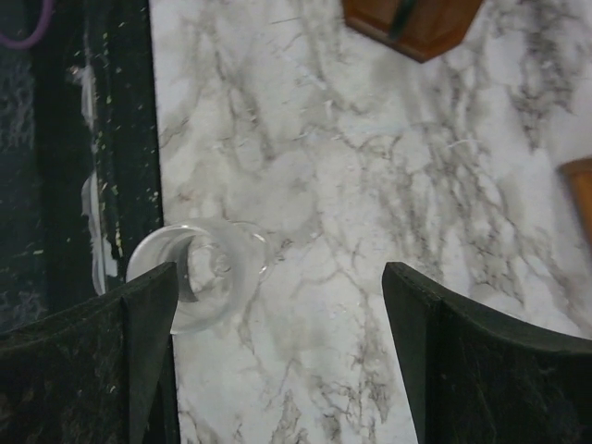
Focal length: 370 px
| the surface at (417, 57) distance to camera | 14.2 in |
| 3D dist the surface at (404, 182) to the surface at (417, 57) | 4.9 in |
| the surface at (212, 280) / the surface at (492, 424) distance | 12.7 in |
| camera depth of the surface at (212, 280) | 14.5 in |
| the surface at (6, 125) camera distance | 14.8 in |
